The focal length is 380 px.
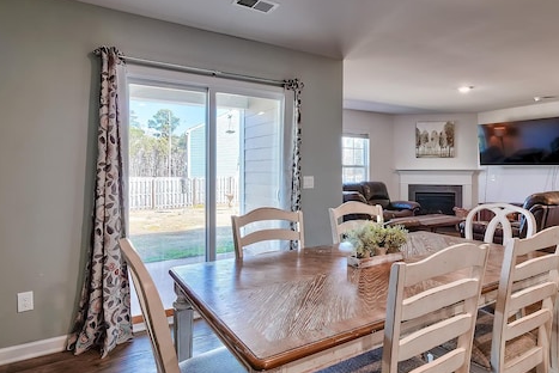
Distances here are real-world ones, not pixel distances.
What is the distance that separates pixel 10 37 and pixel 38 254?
141cm

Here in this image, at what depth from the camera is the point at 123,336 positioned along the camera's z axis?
283 cm

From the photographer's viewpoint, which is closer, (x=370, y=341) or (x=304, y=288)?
(x=370, y=341)

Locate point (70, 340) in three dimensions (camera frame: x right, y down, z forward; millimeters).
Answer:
(-1409, 1040, 2742)

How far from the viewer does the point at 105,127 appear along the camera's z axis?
8.88 ft

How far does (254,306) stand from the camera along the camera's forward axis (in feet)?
4.60

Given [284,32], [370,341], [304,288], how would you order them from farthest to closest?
[284,32] > [304,288] > [370,341]

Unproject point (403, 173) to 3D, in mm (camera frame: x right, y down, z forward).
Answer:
(2713, -276, 7947)

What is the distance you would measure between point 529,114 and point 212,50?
20.1 feet

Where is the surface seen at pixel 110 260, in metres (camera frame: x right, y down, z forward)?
(-1.16, 0.51, 2.75)

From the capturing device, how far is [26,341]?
8.73 ft

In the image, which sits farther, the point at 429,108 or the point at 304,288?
the point at 429,108

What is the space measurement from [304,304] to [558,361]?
64.0 inches

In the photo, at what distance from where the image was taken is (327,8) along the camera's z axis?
2.65 m

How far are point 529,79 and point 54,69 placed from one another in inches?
200

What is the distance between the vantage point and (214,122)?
3.28 metres

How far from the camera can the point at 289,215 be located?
238 centimetres

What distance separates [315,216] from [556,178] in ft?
17.1

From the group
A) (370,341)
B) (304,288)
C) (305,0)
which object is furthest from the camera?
(305,0)

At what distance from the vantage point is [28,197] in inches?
103

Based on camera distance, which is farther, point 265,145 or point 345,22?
point 265,145

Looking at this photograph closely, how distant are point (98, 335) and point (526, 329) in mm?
2627

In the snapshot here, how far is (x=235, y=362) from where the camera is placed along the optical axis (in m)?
1.55
